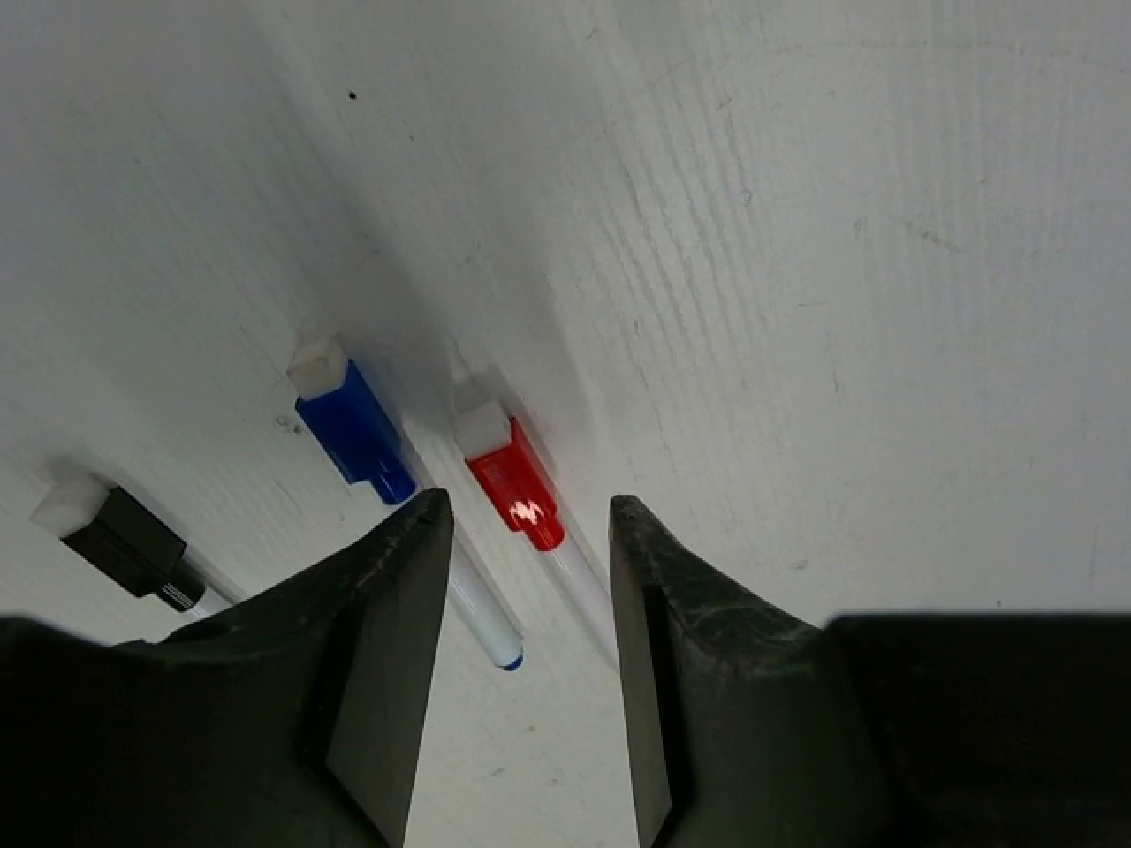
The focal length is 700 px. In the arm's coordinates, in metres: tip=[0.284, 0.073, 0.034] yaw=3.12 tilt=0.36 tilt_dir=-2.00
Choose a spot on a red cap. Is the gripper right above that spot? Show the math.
Red cap: at (508, 472)
Where the gripper would land: (522, 479)
Offset right in the image ≈ -0.003 m
Offset up in the image ≈ 0.002 m
Image right, in the arm's axes = (cos(yaw), sin(yaw)) = (cos(3.12), sin(3.12)) = (-1.000, 0.022)
Image up, in the arm's axes = (-sin(yaw), cos(yaw)) = (-0.022, -1.000)
Move = offset right × image right + offset up × image up = -0.003 × (-1.000, 0.022) + 0.002 × (-0.022, -1.000) = (0.003, -0.002) m
New position = tip + move = (0.284, 0.073) + (0.003, -0.002) = (0.287, 0.071) m
Length of the move = √(0.003² + (-0.002)²) = 0.004 m
Lined up (within 0.02 m)? 0.004 < 0.02, so yes
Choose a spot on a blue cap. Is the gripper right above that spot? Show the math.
Blue cap: at (347, 419)
Where the gripper would land: (522, 479)
Offset right in the image ≈ -0.035 m
Offset up in the image ≈ 0.020 m
Image right, in the arm's axes = (cos(yaw), sin(yaw)) = (cos(3.12), sin(3.12)) = (-1.000, 0.022)
Image up, in the arm's axes = (-sin(yaw), cos(yaw)) = (-0.022, -1.000)
Move = offset right × image right + offset up × image up = -0.035 × (-1.000, 0.022) + 0.020 × (-0.022, -1.000) = (0.035, -0.021) m
New position = tip + move = (0.284, 0.073) + (0.035, -0.021) = (0.319, 0.052) m
Length of the move = √(0.035² + (-0.021)²) = 0.041 m
Lined up (within 0.02 m)? 0.041 ≥ 0.02, so no
